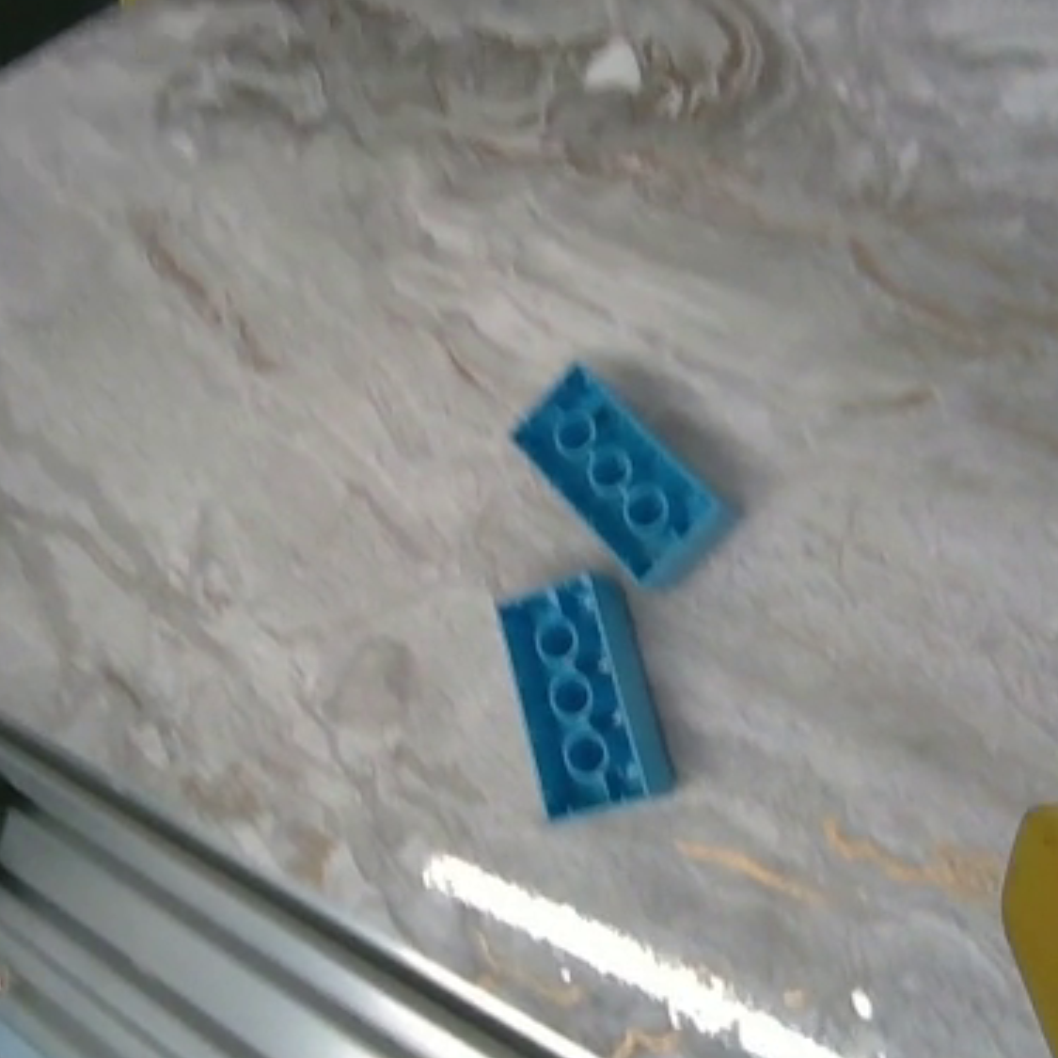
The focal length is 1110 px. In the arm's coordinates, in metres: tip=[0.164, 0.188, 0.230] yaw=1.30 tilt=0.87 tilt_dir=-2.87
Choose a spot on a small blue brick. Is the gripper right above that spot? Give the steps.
Small blue brick: at (579, 678)
Going straight down, the gripper lands at: (929, 787)
Error right in the picture ≈ -0.084 m
Error up in the picture ≈ 0.031 m
Picture right, in the arm's axes = (cos(yaw), sin(yaw)) = (cos(1.30), sin(1.30)) = (0.267, 0.964)
Picture up, in the arm's axes = (-sin(yaw), cos(yaw)) = (-0.964, 0.267)
Move = error right × picture right + error up × picture up = -0.084 × (0.267, 0.964) + 0.031 × (-0.964, 0.267) = (-0.052, -0.073) m
Goal = tip + move = (0.164, 0.188) + (-0.052, -0.073) = (0.112, 0.115) m
Length of the move = √((-0.052)² + (-0.073)²) = 0.090 m
Lined up (within 0.02 m)? 0.090 ≥ 0.02, so no
